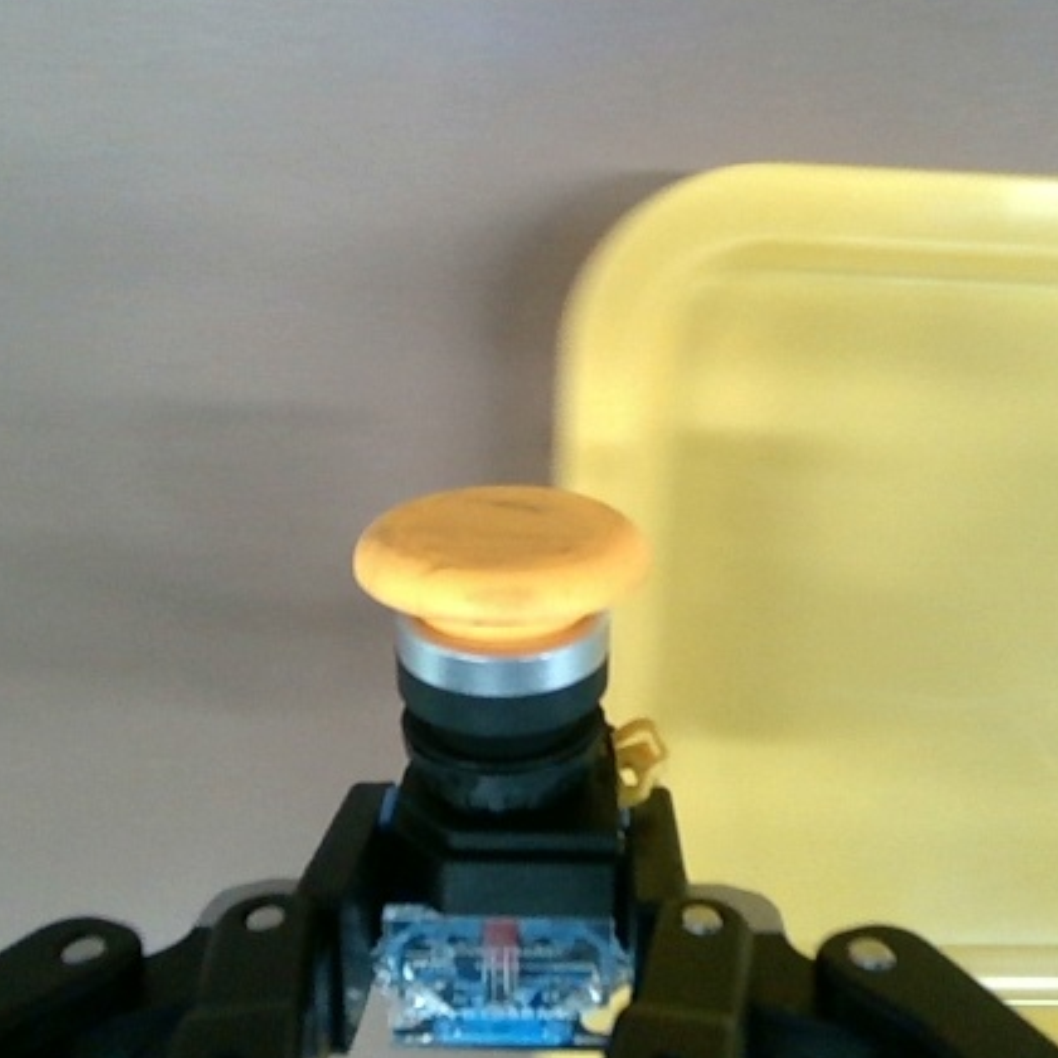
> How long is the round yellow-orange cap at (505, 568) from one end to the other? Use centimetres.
3.7 cm
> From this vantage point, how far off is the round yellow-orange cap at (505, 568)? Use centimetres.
11.8 cm
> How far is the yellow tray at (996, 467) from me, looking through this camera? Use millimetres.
232 mm
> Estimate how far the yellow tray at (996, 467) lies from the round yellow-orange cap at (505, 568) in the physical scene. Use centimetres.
15.8 cm
